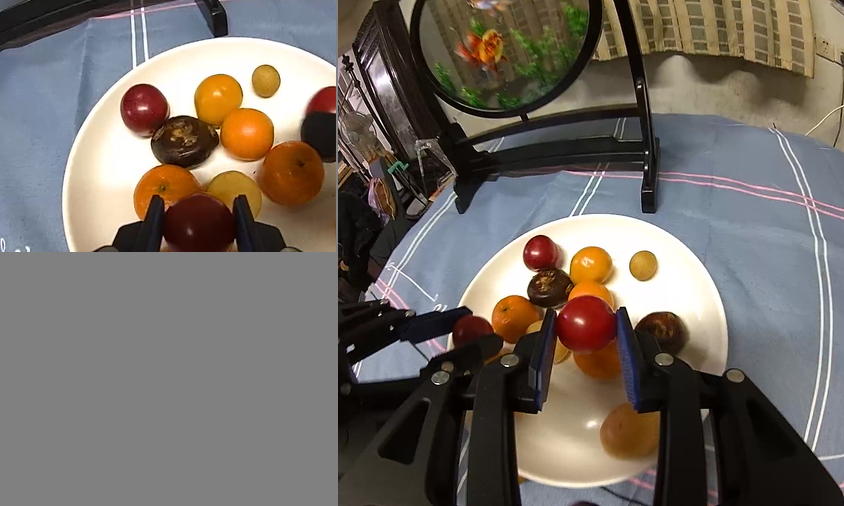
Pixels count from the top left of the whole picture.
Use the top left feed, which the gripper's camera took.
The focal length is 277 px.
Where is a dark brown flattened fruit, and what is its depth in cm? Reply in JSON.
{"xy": [185, 141], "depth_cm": 18.8}
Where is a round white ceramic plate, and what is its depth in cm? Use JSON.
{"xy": [292, 57], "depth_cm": 22.7}
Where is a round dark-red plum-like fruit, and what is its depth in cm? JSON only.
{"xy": [198, 230], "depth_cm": 10.4}
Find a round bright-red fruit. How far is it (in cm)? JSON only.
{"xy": [335, 104], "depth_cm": 12.1}
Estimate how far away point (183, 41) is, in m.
0.287
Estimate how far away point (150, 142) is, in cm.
20.1
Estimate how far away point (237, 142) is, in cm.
18.8
